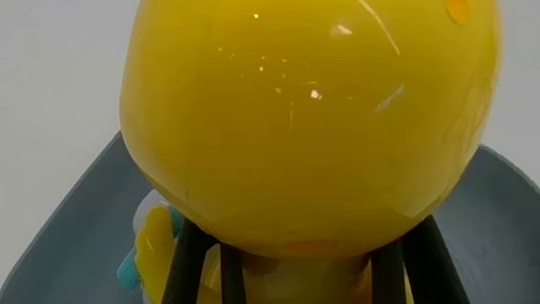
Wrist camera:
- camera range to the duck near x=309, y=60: 79 millimeters
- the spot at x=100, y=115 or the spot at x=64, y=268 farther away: The spot at x=100, y=115
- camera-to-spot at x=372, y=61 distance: 80 millimeters
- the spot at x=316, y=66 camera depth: 79 millimeters
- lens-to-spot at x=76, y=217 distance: 179 millimeters
